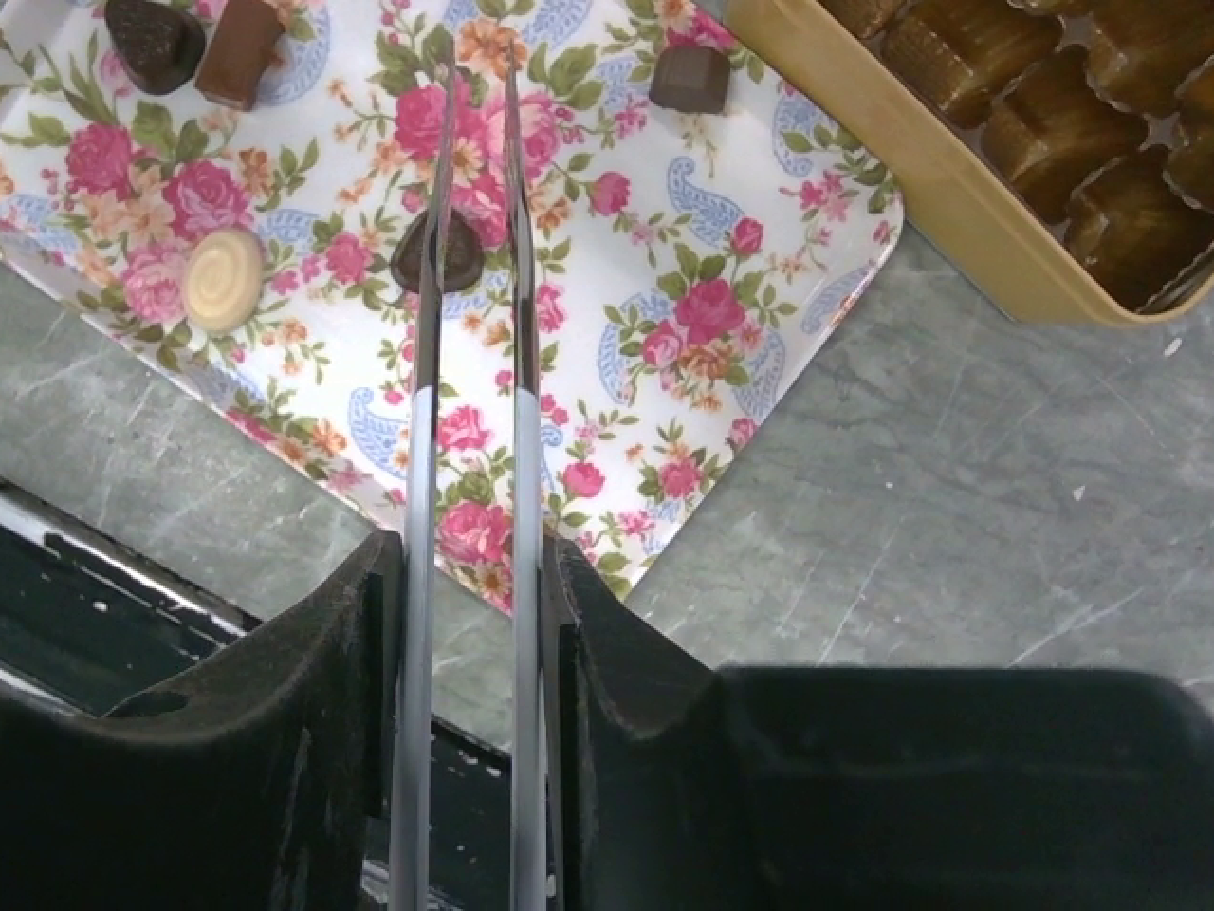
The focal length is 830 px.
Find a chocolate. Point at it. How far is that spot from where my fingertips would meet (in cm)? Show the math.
Where the fingertips would meet: at (478, 555), depth: about 14.9 cm
Chocolate: at (693, 67), depth: about 28.1 cm
Forward = object depth - fingertip depth = 28.1 - 14.9 = 13.2 cm
Right of the fingertips: about 6.9 cm
Down from the fingertips: about -15.0 cm
Total distance = sqrt(forward^2 + right^2 + down^2) = sqrt(13.2^2 + 6.9^2 + (-15.0)^2) = 21.1 cm
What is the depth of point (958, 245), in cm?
29.9
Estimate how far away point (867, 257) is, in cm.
30.1
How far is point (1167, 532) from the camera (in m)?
0.335
